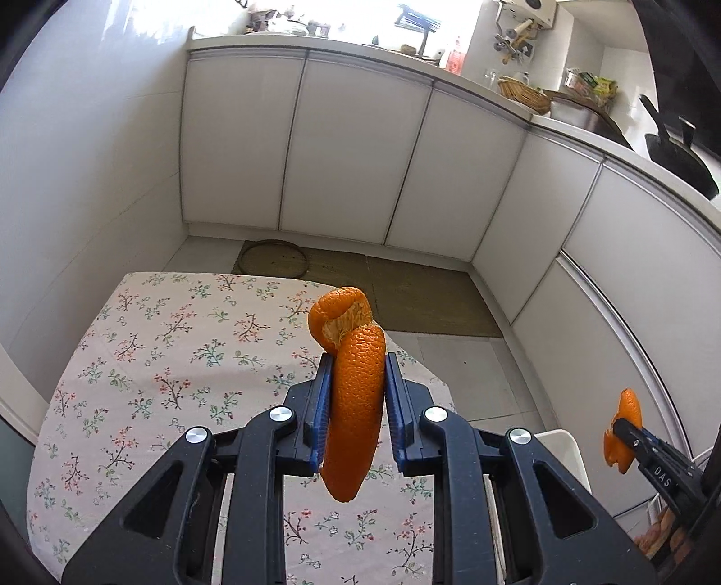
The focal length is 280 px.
[INFO] camera distance the surface at (246, 287) minus the floral tablecloth near (158, 383) (millimetres): 167
[INFO] shallower of the surface at (377, 229) and the curled orange peel near (354, 405): curled orange peel near (354, 405)
[INFO] closest between the surface at (244, 393) and the surface at (344, 222): surface at (244, 393)
